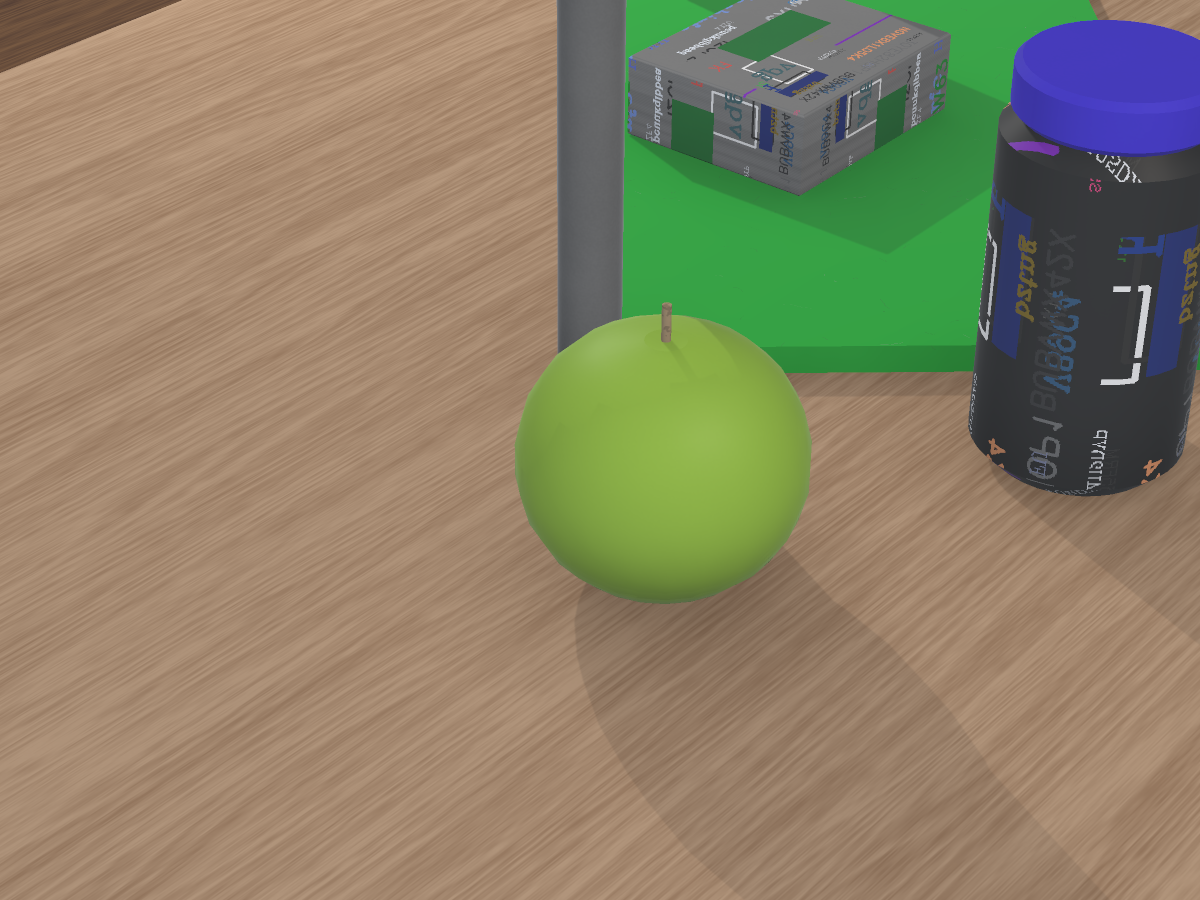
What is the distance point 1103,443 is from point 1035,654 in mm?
74

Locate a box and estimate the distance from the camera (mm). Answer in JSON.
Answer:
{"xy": [788, 87], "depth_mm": 839}

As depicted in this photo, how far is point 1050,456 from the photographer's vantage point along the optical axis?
69.6 cm

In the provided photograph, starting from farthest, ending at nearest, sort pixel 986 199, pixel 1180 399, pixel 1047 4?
pixel 1047 4 → pixel 986 199 → pixel 1180 399

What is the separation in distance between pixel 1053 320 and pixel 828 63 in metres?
0.208

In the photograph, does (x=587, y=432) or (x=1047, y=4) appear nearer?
(x=587, y=432)

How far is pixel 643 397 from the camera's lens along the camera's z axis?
62.4 centimetres

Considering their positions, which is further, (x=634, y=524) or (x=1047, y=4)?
(x=1047, y=4)

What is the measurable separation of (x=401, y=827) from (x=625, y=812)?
52 mm

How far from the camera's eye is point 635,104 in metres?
0.867

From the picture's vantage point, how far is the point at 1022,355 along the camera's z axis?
68.6 centimetres

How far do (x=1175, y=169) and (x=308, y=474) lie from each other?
0.250m

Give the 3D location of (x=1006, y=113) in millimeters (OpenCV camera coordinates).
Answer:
(108, -89, 677)

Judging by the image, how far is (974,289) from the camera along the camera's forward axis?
786mm

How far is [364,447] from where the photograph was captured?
2.381 feet

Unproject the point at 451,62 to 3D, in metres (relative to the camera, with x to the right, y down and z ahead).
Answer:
(-0.055, -0.144, 0.946)

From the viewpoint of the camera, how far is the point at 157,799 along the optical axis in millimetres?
598

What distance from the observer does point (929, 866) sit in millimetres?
580
